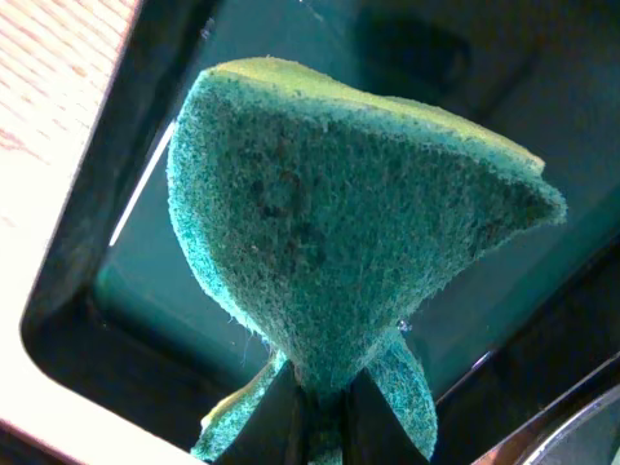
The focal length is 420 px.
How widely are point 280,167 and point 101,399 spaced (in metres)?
0.166

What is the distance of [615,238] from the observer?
159 millimetres

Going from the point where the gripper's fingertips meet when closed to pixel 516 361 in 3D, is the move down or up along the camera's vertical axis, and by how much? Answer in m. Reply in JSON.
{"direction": "down", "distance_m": 0.021}

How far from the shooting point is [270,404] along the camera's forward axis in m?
0.071

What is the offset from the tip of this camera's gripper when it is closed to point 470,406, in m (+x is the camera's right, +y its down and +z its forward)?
(0.070, 0.043, 0.088)

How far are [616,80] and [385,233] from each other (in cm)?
12.3

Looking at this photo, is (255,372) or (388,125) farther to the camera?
(255,372)

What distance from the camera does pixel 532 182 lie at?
72 millimetres

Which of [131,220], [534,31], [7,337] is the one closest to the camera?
[534,31]

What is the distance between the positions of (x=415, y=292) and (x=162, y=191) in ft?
0.442

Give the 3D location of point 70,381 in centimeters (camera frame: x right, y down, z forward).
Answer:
(-10.4, 6.5, 18.4)

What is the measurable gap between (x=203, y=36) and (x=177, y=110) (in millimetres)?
29

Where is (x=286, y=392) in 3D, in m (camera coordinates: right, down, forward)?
(-0.004, 0.029, 0.075)

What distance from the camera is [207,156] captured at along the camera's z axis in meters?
0.076

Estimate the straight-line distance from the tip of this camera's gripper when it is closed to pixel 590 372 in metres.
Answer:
0.108

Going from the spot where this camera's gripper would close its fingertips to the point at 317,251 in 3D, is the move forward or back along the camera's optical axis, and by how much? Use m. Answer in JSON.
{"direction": "back", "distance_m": 0.020}

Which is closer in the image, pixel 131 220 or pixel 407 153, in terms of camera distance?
pixel 407 153

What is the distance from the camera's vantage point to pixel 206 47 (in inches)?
6.07

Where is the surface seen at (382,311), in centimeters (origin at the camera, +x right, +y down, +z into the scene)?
(1.4, 1.5, 7.9)

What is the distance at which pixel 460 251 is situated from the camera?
7.6 cm

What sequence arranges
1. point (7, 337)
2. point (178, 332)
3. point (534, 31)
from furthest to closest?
point (7, 337), point (178, 332), point (534, 31)

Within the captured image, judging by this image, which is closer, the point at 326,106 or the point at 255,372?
the point at 326,106

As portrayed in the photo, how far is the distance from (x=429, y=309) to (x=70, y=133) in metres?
0.173

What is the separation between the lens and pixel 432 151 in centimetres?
6.9

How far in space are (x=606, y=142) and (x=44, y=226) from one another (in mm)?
242

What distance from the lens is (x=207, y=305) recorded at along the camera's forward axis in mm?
203

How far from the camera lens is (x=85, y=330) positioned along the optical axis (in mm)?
204
